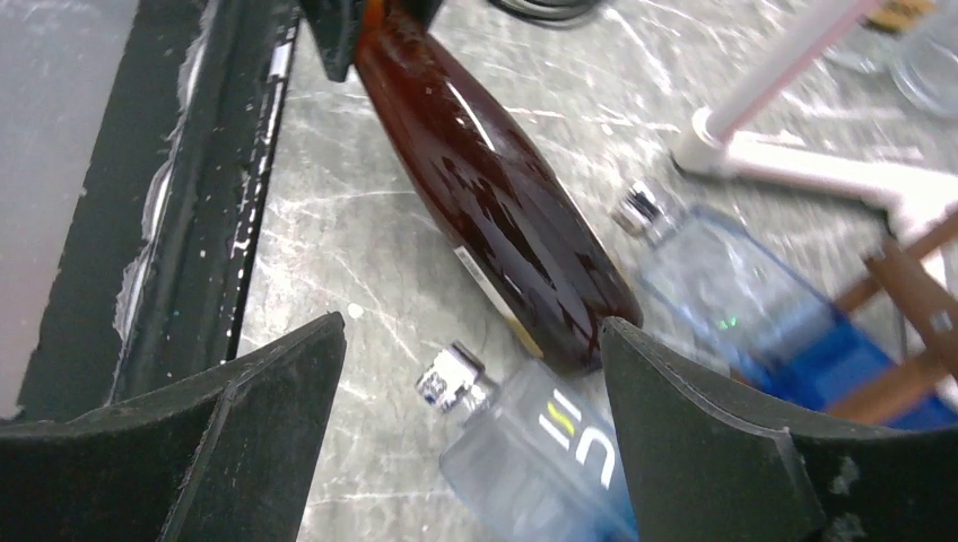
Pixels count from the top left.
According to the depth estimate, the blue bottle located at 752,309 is 28.8 centimetres from the camera.
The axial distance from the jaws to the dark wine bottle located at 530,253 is 8.8 centimetres.
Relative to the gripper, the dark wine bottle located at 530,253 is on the right.
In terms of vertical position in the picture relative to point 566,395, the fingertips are further up.
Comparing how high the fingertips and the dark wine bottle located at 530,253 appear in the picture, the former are lower.
